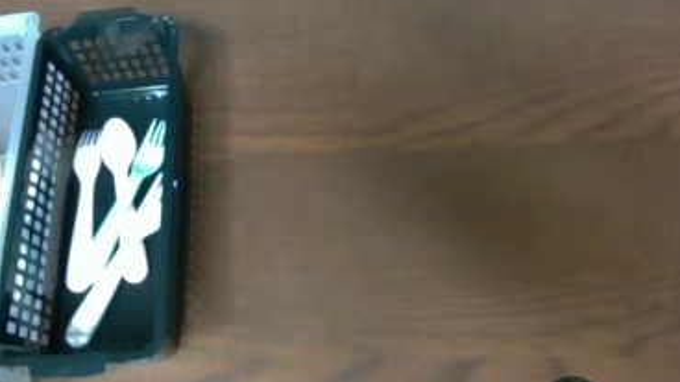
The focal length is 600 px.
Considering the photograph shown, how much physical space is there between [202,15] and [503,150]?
1.067 ft

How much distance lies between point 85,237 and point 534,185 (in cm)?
38.4

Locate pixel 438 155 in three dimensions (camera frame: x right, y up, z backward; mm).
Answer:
(83, 30, -533)

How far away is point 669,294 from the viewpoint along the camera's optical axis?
0.480 meters

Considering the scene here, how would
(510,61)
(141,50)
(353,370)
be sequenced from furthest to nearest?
(510,61)
(141,50)
(353,370)

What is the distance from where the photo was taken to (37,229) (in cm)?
45.7

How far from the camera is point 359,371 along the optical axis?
0.459m

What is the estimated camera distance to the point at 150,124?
54.7 centimetres

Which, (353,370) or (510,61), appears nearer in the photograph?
(353,370)

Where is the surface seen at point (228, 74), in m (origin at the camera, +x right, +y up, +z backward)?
(-0.110, 0.114, -0.577)

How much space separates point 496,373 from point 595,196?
16.9cm

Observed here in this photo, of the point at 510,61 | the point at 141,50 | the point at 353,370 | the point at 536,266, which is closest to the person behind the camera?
the point at 353,370

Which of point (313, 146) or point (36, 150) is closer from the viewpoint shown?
point (36, 150)

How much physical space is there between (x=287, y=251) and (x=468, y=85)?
8.83 inches

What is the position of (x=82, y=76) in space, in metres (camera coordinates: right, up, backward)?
(-0.243, 0.109, -0.540)

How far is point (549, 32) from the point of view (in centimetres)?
58.4

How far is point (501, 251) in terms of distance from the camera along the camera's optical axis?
0.497 m

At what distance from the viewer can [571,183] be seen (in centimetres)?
52.0

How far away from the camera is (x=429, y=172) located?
0.528 meters

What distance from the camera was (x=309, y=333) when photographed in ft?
1.547

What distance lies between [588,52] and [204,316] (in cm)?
41.3

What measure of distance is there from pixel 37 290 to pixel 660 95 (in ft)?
1.790

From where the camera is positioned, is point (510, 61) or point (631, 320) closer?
point (631, 320)
